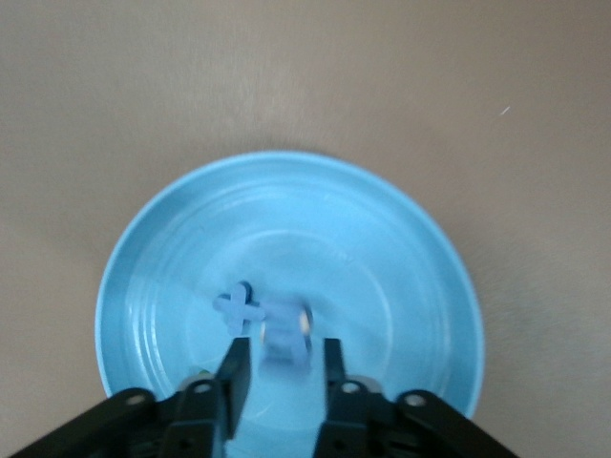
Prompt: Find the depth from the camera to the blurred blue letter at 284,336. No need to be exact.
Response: Approx. 21 cm

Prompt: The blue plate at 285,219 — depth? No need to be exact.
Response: Approx. 20 cm

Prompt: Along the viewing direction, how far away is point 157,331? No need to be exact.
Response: Approx. 21 cm

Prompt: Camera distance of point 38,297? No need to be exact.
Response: Approx. 23 cm

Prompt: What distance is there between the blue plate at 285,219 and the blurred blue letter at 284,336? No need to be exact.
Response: Approx. 6 cm

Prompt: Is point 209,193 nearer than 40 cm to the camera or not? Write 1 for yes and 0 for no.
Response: 1

